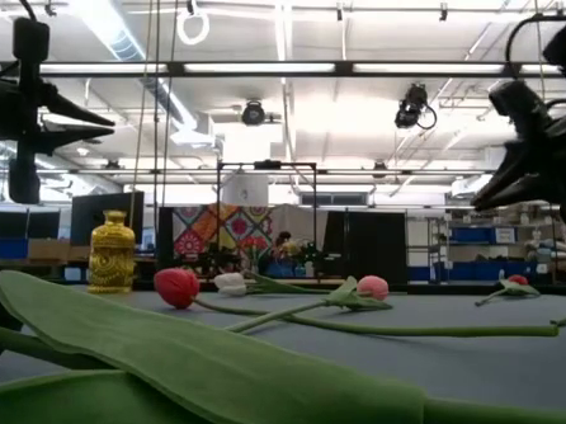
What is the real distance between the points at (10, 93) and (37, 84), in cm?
3.2
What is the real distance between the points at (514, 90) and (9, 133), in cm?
49.4
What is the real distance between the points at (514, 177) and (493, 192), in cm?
2.5
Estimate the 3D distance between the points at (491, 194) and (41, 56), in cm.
46.9
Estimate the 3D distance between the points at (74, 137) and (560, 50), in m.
0.52
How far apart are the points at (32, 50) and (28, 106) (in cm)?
5.7
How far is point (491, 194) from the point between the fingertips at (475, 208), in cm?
2.4
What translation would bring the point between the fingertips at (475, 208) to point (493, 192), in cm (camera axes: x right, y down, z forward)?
1.0, -1.6, -1.9
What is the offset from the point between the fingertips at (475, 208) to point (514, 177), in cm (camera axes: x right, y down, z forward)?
2.5, -3.0, -3.2
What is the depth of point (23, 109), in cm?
43.3
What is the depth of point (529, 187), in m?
0.42
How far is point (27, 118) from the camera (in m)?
0.43
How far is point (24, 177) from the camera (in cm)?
43.6
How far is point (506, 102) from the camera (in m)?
0.39
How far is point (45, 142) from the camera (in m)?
0.44
